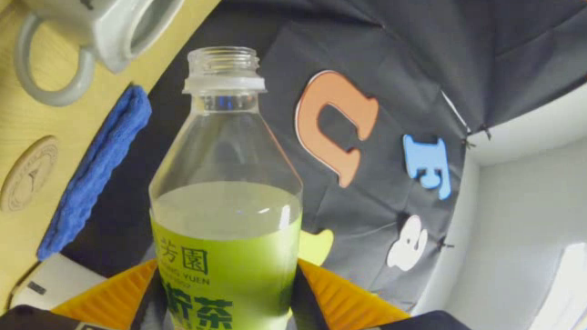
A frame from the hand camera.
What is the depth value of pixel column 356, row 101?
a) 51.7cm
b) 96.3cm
b
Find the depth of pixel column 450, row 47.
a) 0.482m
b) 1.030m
b
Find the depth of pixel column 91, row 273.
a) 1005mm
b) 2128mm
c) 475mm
c
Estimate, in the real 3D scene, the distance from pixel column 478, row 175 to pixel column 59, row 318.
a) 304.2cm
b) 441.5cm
a
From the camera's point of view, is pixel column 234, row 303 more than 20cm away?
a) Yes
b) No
b
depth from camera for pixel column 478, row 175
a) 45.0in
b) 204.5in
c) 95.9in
c
